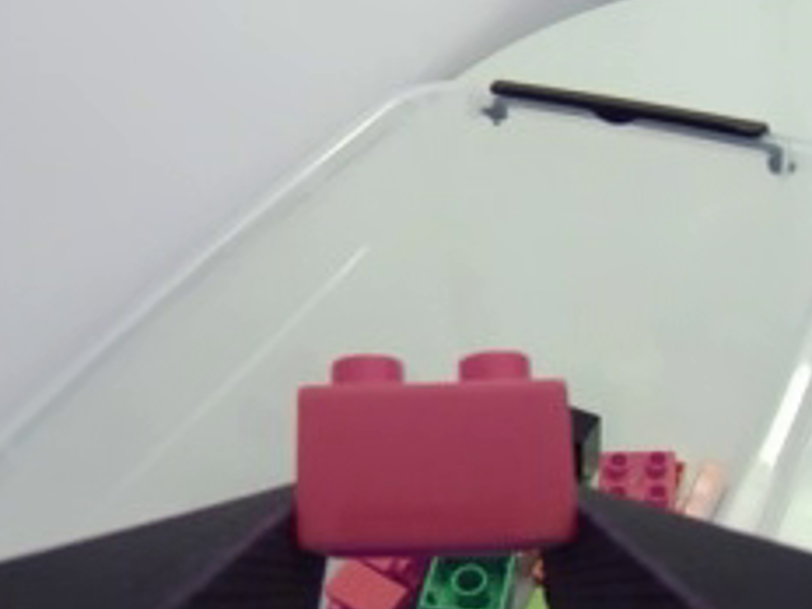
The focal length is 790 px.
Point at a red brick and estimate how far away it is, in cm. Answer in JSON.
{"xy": [439, 449], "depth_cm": 8.5}
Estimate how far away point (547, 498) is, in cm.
8.3
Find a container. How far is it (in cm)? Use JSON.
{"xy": [393, 243], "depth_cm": 30.8}
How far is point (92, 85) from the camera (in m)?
0.466
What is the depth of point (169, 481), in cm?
24.5
